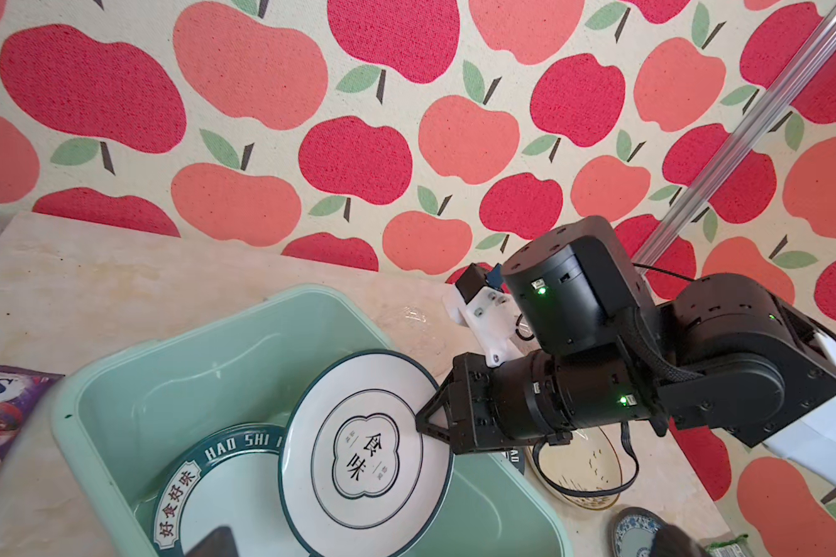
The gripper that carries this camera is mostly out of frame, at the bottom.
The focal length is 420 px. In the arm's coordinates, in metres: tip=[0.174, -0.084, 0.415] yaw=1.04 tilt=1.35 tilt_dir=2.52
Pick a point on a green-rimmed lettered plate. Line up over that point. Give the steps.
Green-rimmed lettered plate: pixel (217, 502)
Spot straight below the gripper: below the image
Gap right in the image ≈ -0.088 m
Gap up in the image ≈ 0.163 m
Image right, in the arm's axes = (cos(yaw), sin(yaw)) = (cos(1.04), sin(1.04)) = (0.506, 0.862)
Image up, in the arm's axes = (-sin(yaw), cos(yaw)) = (-0.862, 0.506)
Move = gap right · image right + gap up · image up = -0.088 · (0.506, 0.862) + 0.163 · (-0.862, 0.506) = (-0.185, 0.007) m
Goal = tip + move = (0.174, -0.084) + (-0.185, 0.007) = (-0.011, -0.077) m
Distance to move = √((-0.185)² + 0.007²) = 0.185 m
Lined up to begin with (within 0.02 m)? 0.185 ≥ 0.02, so no
